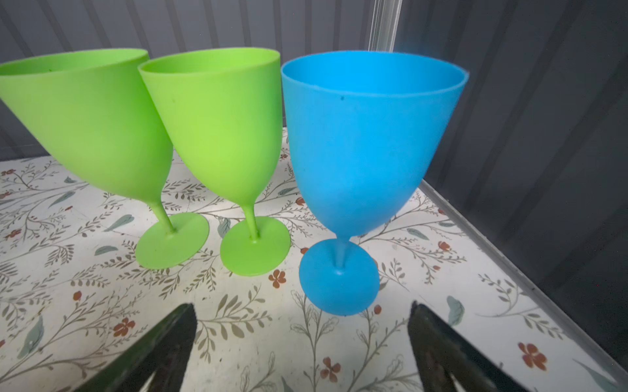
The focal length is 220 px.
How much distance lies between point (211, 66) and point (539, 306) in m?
0.32

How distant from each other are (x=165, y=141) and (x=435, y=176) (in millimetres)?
382

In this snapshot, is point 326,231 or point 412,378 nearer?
point 412,378

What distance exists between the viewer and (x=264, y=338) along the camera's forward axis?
0.556ft

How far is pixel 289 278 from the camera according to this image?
0.21 metres

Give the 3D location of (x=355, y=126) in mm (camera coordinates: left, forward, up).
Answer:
(-19, 81, 23)

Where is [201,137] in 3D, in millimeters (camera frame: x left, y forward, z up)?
(59, 126, 29)

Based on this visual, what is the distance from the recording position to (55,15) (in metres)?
0.33

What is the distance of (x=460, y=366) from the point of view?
6.6 cm

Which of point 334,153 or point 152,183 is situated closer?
point 334,153

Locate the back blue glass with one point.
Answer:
(370, 146)

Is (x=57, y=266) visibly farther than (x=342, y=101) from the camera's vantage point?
Yes

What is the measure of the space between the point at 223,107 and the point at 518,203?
0.32 metres

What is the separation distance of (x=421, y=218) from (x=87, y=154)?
0.31 m

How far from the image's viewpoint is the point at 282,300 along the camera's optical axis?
19.1 cm

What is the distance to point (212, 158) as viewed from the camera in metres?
0.14

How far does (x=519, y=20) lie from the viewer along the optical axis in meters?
0.23

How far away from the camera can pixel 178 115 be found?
4.73 inches
